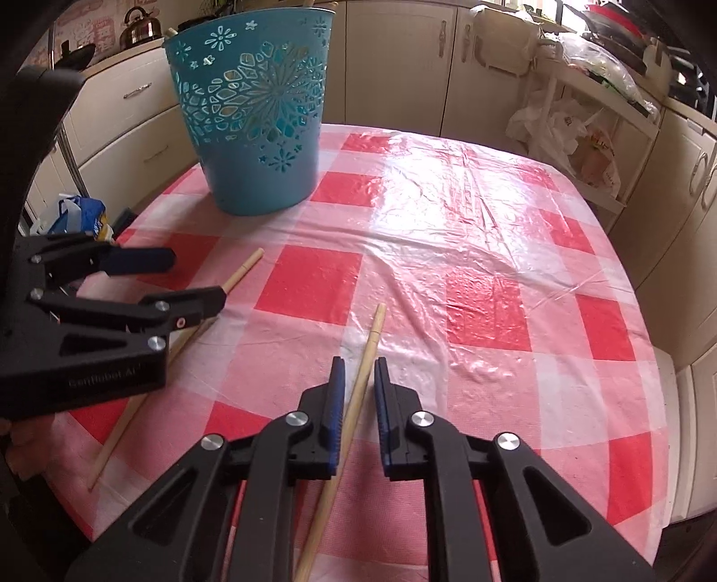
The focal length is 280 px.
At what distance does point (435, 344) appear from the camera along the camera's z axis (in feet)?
0.47

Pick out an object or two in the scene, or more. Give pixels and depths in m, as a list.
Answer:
- table [493, 278]: 0.174 m

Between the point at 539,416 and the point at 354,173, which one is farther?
the point at 354,173

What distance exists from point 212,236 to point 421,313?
16.7cm

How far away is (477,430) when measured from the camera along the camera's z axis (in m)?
0.11

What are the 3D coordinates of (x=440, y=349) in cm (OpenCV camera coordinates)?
(4.2, 2.6, 14.1)

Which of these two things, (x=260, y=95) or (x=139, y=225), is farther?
(x=139, y=225)

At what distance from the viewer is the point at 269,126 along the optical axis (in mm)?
150

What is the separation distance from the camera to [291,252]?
0.18m

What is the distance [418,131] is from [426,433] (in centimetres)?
104.1

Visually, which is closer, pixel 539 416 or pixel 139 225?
pixel 539 416

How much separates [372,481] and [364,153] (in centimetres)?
30.6

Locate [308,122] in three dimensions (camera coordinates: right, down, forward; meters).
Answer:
(-0.038, -0.129, 0.169)

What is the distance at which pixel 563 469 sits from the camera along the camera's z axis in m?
0.09

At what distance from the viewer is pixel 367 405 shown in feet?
0.40

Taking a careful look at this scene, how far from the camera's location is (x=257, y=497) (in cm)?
4.6

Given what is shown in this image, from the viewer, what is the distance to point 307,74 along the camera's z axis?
5.30 inches

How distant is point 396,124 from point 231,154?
3.032 feet
